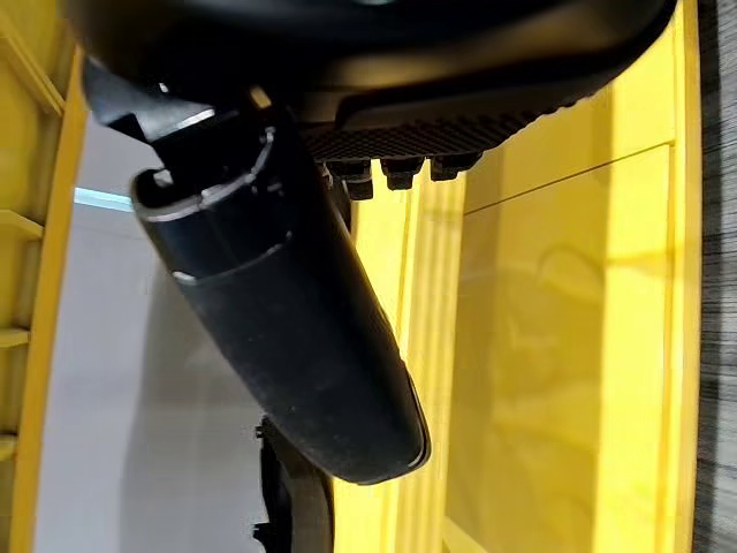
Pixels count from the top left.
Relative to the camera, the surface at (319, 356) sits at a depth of six centimetres.
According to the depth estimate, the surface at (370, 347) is seven centimetres from the camera.
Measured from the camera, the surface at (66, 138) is forty-nine centimetres away.
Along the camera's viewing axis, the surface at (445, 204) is twenty-six centimetres out.
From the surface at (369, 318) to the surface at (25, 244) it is sixty centimetres.
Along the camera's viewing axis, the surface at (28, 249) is forty-six centimetres out.
